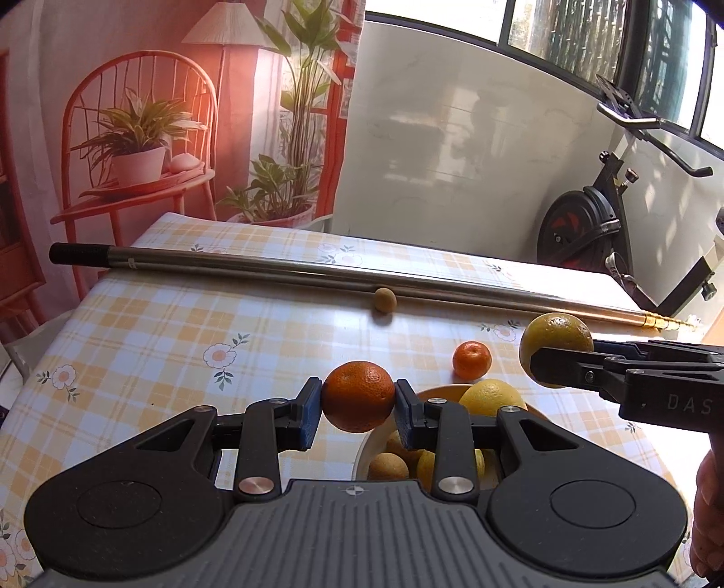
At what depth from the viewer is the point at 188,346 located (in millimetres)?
294

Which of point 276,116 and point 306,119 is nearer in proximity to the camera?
point 276,116

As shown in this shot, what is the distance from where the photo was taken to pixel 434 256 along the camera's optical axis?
0.516 m

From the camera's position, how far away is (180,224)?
48.6cm

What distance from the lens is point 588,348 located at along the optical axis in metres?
0.157

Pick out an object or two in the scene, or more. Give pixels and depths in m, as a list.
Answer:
- pole (290, 272): 0.381 m
- orange (359, 396): 0.134 m
- tablecloth (181, 317): 0.322 m

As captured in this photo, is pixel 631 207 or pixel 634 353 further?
pixel 631 207

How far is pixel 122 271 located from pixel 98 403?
0.211m

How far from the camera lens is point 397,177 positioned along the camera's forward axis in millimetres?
1376

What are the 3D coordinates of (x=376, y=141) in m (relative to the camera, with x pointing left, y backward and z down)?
(-0.084, -1.271, -0.672)

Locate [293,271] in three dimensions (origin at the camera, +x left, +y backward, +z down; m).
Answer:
(0.070, -0.381, -0.039)

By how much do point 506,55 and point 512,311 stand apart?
1.311 m

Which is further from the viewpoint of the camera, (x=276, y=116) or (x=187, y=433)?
(x=276, y=116)

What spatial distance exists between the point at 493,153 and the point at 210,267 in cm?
136.6

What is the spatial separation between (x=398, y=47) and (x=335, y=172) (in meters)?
0.586

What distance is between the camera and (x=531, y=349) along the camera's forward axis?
0.172 metres

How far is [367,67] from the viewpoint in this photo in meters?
1.077

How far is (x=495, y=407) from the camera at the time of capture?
229 millimetres
